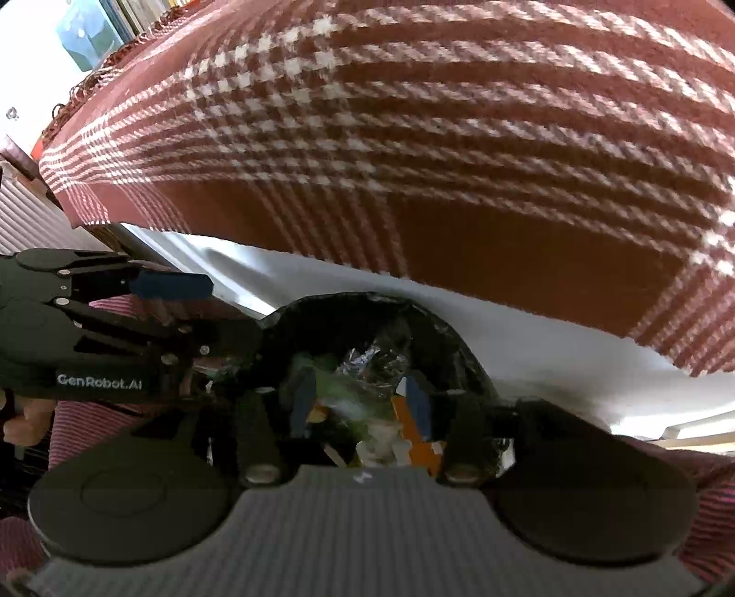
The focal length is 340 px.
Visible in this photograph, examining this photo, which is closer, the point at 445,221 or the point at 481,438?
the point at 481,438

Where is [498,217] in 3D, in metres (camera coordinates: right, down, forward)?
(0.046, -0.028, 0.112)

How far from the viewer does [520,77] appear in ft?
0.21

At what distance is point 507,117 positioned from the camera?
0.251 ft

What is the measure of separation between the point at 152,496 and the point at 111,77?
22.84 inches

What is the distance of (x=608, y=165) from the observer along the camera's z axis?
2.78 inches

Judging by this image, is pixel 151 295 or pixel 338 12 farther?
pixel 151 295

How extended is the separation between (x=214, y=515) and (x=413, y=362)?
33.5 centimetres

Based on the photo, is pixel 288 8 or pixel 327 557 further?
pixel 288 8

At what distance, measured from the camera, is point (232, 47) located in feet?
0.32

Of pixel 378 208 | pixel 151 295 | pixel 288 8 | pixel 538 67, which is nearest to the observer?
pixel 538 67

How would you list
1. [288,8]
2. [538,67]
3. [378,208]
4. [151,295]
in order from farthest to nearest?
[151,295] > [378,208] > [288,8] > [538,67]

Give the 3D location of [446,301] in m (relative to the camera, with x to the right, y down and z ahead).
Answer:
(0.073, 0.003, 0.313)

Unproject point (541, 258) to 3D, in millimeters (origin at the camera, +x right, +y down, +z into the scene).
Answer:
(66, -15, 117)

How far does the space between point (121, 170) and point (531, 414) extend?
0.32 m

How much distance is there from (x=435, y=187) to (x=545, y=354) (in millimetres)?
278

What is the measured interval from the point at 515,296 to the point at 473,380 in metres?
0.16

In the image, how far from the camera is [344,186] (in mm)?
139

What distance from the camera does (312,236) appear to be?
0.644ft

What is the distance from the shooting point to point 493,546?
39 millimetres

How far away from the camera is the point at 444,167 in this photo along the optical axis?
0.338 feet

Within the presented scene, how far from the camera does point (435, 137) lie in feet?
0.31

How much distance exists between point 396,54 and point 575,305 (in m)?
0.12
